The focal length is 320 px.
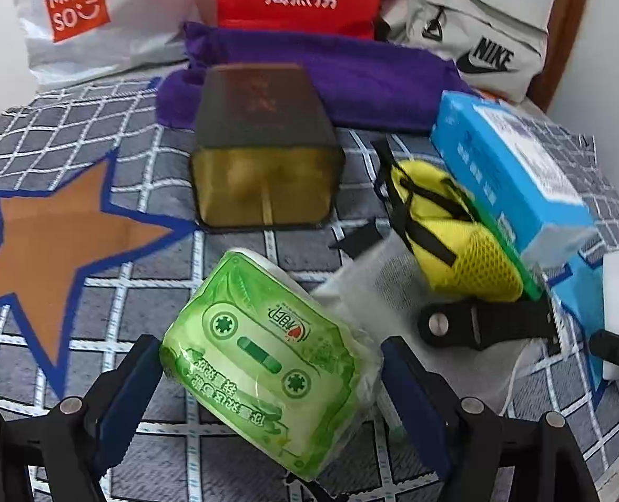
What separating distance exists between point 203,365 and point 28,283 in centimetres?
14.5

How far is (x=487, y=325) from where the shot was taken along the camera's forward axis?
141mm

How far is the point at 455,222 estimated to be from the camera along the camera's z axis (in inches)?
5.75

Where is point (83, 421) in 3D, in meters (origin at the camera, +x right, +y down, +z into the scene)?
(-0.053, 0.042, 0.056)

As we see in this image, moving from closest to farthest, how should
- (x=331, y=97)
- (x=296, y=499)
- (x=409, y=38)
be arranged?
1. (x=296, y=499)
2. (x=331, y=97)
3. (x=409, y=38)

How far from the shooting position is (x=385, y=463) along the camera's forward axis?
123 mm

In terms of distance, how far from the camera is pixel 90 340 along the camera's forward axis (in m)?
0.133

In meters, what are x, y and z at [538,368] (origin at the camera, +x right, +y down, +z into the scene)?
(0.150, 0.074, 0.159)

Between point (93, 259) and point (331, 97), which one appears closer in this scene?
point (93, 259)

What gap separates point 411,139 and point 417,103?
3.7 cm

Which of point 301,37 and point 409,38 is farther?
point 409,38

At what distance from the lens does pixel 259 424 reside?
89mm

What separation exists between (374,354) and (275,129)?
0.116m

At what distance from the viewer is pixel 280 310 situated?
104mm

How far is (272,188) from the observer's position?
6.73 inches

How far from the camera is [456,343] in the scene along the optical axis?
13.5cm

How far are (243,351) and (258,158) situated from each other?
96 mm

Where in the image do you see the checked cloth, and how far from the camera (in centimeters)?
[13,362], 11.2 centimeters
